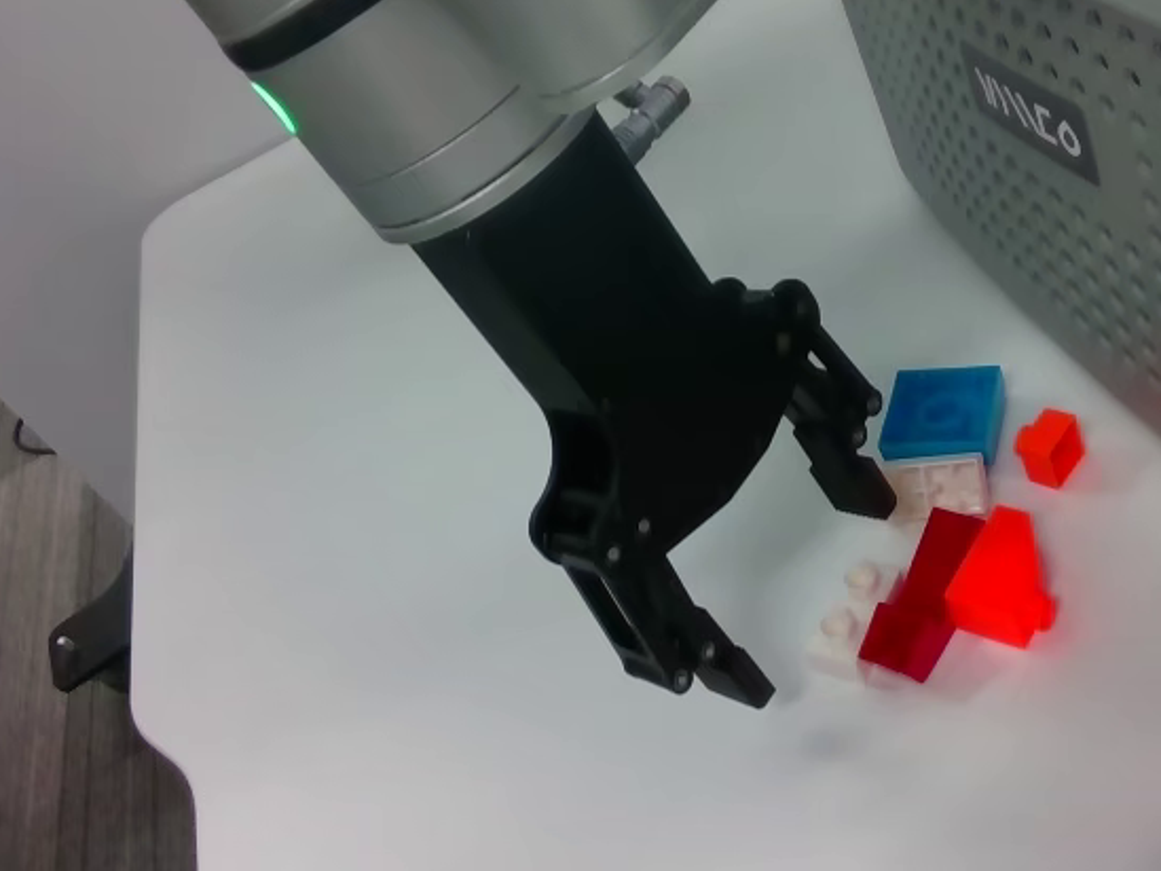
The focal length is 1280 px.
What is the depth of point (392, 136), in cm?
22.6
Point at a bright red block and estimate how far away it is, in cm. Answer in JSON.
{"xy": [1047, 447], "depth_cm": 34.9}
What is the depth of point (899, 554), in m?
0.36
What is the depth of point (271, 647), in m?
0.44
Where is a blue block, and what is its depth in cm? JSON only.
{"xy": [946, 411], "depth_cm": 37.9}
